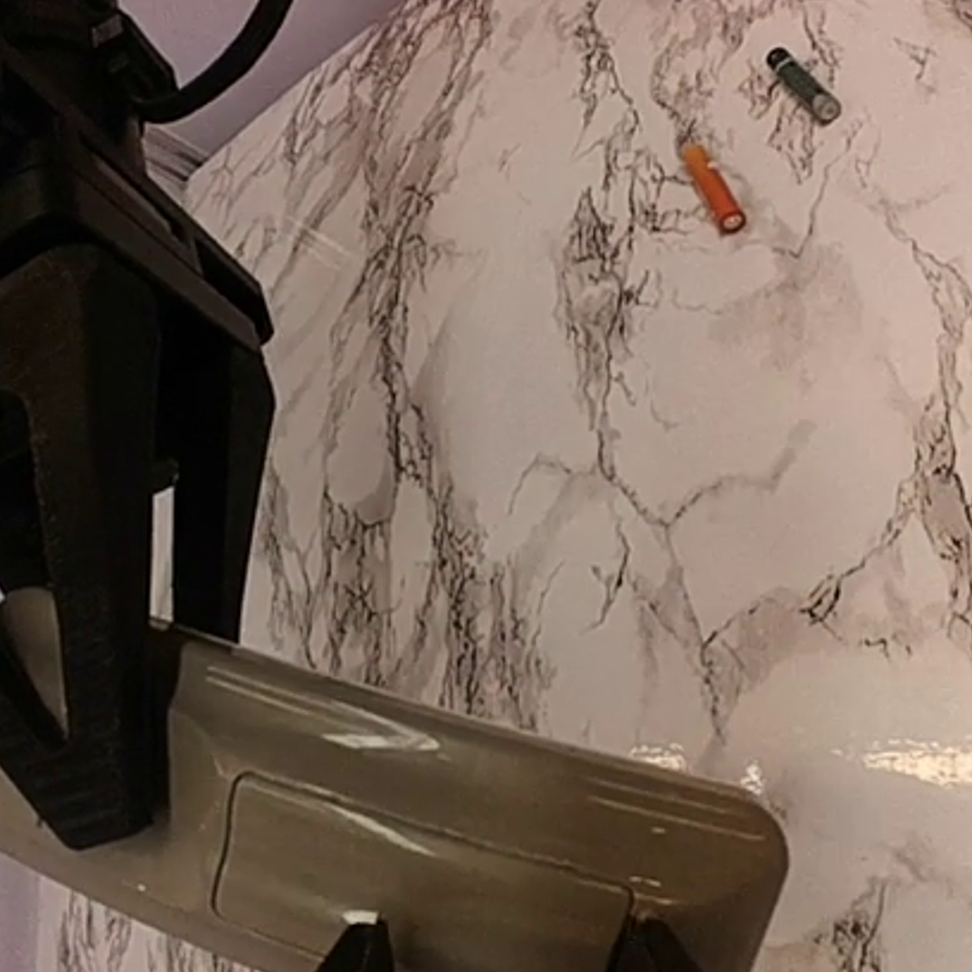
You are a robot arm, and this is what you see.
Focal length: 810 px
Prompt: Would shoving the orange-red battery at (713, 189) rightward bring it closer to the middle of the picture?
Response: no

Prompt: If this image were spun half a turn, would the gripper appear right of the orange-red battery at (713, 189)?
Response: yes

